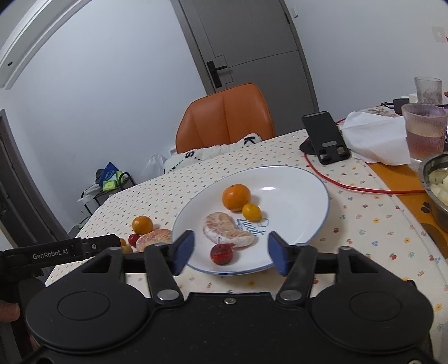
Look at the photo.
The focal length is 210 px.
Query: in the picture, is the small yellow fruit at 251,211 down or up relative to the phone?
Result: down
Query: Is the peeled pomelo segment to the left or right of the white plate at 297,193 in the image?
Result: left
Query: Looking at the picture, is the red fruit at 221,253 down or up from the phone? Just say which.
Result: down
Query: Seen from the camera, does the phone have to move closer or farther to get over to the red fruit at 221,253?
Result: closer
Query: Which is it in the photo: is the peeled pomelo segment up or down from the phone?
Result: down
